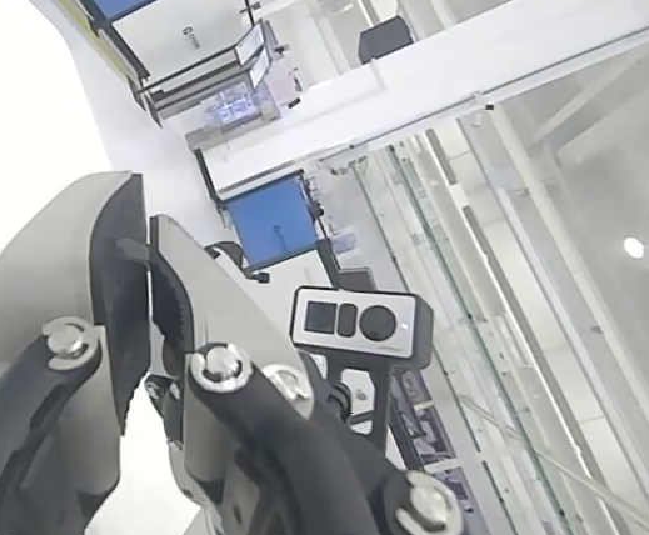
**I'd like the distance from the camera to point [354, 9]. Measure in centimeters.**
Approx. 532.8 cm

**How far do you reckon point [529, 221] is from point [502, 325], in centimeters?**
Approx. 97.5 cm

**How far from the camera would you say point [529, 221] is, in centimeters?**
Approx. 546.9 cm

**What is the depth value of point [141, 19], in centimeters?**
Approx. 310.6 cm

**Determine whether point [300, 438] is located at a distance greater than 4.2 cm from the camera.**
Yes

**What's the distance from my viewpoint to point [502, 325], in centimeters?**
Approx. 581.8 cm

